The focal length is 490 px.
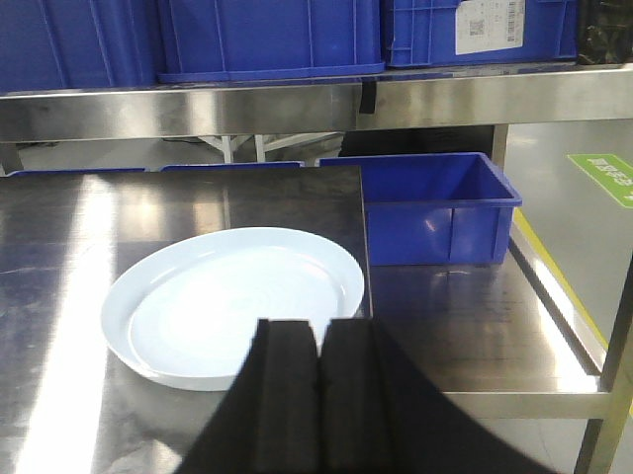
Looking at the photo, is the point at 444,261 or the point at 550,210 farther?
the point at 550,210

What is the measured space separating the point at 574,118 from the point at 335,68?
1.085ft

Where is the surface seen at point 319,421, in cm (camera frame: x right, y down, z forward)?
(0.1, 3.4, 8.3)

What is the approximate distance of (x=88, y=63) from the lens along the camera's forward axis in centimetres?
65.9

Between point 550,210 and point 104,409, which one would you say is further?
point 550,210

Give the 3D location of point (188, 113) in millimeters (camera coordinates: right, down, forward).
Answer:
(-156, -132, 604)

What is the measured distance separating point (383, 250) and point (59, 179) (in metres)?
0.57

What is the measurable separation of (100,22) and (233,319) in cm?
48.6

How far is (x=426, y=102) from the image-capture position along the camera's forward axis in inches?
22.55

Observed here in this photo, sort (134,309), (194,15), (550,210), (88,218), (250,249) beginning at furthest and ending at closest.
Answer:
(550,210) → (194,15) → (88,218) → (250,249) → (134,309)

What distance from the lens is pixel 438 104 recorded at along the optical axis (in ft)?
1.88

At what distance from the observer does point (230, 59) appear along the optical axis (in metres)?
0.74

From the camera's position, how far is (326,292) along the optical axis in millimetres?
367

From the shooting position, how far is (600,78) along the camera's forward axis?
1.826ft

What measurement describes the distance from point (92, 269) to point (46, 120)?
29.2 centimetres

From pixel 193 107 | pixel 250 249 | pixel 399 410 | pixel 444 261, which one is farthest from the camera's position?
pixel 444 261

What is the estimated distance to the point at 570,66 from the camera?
0.60m

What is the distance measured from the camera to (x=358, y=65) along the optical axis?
73.0 centimetres

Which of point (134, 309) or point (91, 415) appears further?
point (134, 309)

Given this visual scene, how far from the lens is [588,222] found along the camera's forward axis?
1.68 metres

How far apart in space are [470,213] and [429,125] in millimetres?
391

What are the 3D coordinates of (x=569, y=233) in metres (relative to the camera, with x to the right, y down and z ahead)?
(0.839, 0.044, 1.633)

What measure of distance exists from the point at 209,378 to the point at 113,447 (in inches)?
2.35
